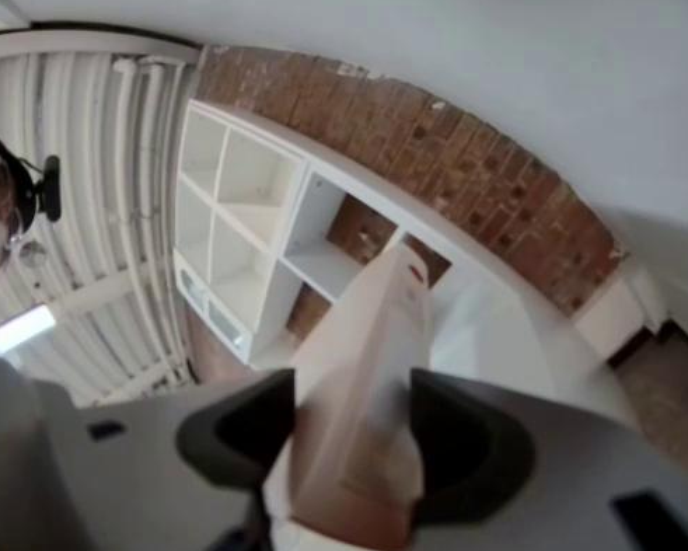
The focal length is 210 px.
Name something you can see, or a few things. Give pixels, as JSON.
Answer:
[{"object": "box", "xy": [366, 380]}]

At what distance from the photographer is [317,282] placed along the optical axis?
1.827ft

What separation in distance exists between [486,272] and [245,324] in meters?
0.85

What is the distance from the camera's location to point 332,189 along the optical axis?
0.56 m

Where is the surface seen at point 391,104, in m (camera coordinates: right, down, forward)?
(0.150, -0.544, 0.548)

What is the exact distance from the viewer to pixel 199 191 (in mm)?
659

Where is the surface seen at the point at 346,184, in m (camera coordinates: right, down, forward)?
(0.005, -0.185, 0.407)

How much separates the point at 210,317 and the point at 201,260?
0.971ft

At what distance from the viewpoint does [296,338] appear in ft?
3.95

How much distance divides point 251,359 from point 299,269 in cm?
70.3

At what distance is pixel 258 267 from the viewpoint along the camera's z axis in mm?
1023

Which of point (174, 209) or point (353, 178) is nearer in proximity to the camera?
point (353, 178)

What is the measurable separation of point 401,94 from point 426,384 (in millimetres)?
770

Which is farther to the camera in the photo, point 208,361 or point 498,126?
point 208,361

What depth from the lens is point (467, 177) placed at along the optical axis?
540 millimetres

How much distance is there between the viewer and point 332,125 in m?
0.66

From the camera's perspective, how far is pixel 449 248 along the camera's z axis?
36.1 cm
